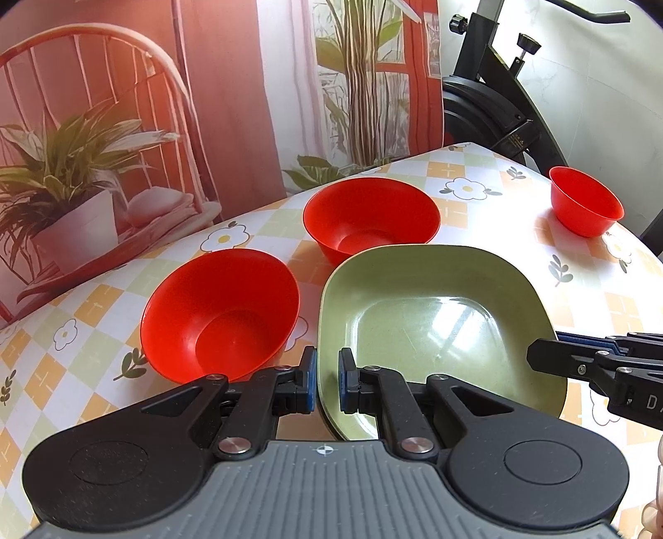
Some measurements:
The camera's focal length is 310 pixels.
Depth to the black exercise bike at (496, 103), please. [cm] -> 55.3 cm
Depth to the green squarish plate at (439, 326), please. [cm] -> 19.8 cm
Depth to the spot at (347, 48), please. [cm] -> 41.4 cm
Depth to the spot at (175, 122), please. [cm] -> 35.0 cm
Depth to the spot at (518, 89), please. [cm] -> 50.0 cm
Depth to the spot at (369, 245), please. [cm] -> 30.7 cm
